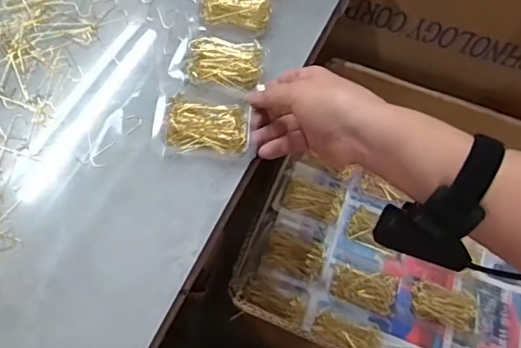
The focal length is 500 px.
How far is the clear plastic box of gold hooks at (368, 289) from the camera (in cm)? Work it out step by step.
Opposite edges: (331, 277), (395, 299)
Real size: about 8.1 cm
Size in the image = sqrt((395 - 331)^2 + (299 - 277)^2) = 68 px
Distance = focal length * real size / size in the image = 500 * 8.1 / 68 = 59.6 cm
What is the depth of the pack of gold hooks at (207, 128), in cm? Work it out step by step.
Opposite edges: (163, 122), (250, 130)
Real size: about 7.9 cm
Size in the image = sqrt((250 - 163)^2 + (130 - 122)^2) = 87 px
Distance = focal length * real size / size in the image = 500 * 7.9 / 87 = 45.4 cm
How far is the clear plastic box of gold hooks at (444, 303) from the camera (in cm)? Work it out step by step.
Opposite edges: (411, 298), (477, 315)
Real size: about 7.8 cm
Size in the image = sqrt((477 - 411)^2 + (315 - 298)^2) = 68 px
Distance = focal length * real size / size in the image = 500 * 7.8 / 68 = 57.4 cm
